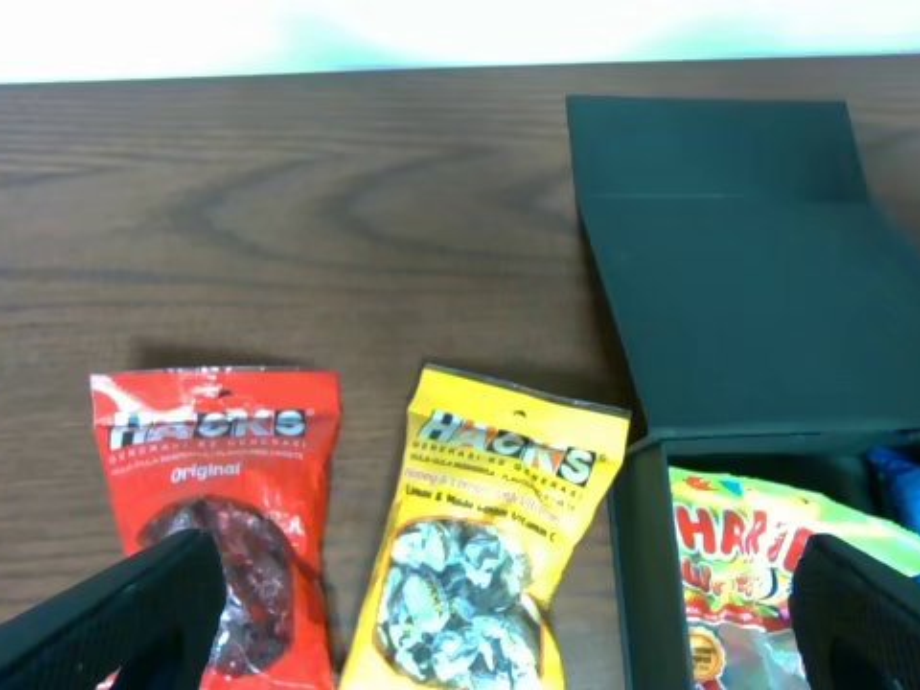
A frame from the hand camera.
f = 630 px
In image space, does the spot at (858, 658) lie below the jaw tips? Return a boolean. True.
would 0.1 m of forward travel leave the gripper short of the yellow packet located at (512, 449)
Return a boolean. True
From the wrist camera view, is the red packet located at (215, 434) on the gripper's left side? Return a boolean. True
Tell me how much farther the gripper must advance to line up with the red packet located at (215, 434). Something like 17.6 cm.
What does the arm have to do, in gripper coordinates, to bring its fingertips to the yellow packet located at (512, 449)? It's 0.5 cm right, 10.8 cm down and 18.1 cm forward in the gripper's frame.
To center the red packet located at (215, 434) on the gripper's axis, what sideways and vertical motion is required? The sideways and vertical offset from the gripper's axis to the red packet located at (215, 434) is 13.7 cm left and 9.6 cm down.
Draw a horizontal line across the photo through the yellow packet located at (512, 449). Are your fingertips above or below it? The fingertips appear below the yellow packet located at (512, 449) in the photo.
